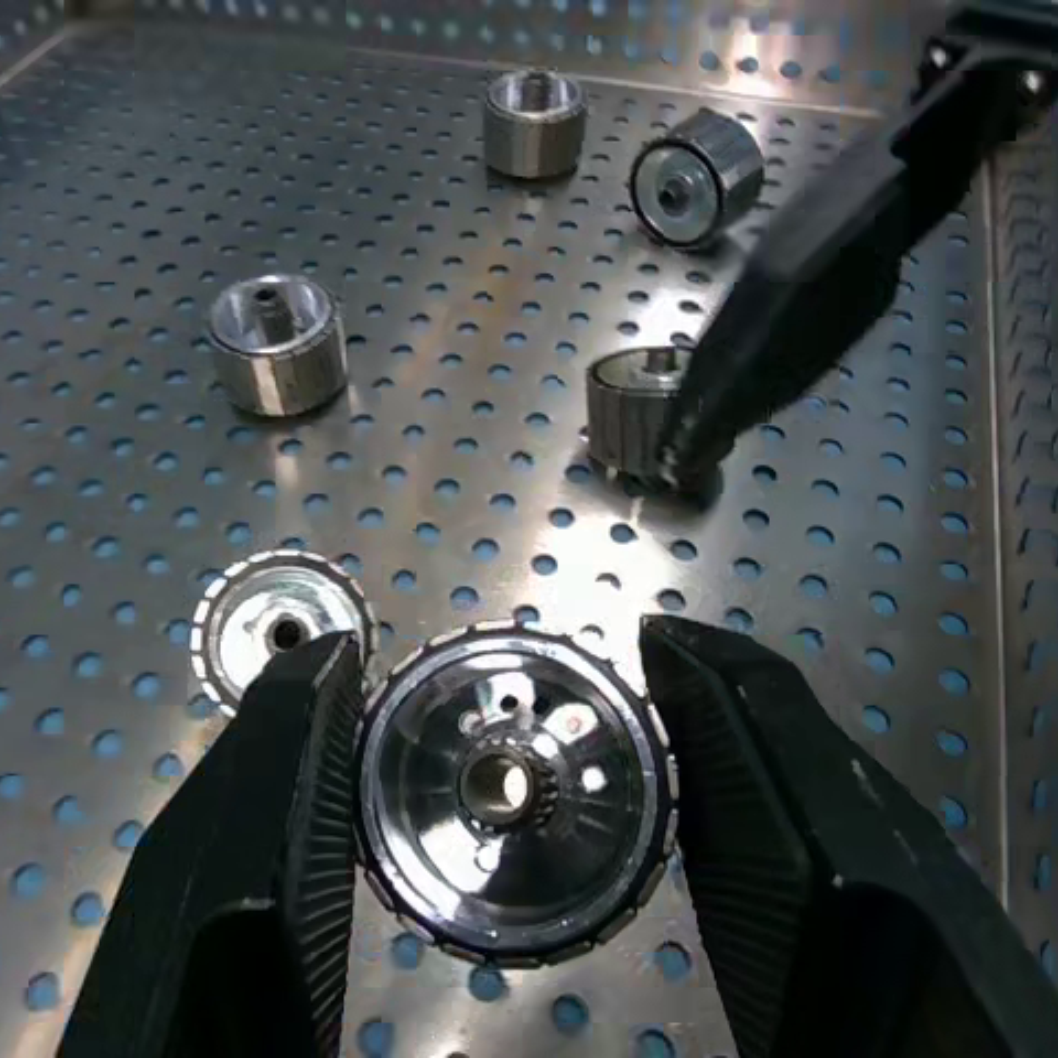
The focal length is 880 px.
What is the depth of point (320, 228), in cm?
30.5
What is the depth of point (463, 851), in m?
0.085
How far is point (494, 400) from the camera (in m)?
0.251
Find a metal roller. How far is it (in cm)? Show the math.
Pixel: (536, 109)
Edge pixels: (535, 71), (535, 177)
Size in pixels = 177 - 71 = 106 px
Physical size ~ 3.6 cm
Depth = focal length * physical size / size in pixels = 880 * 3.6 / 106 = 29.9 cm
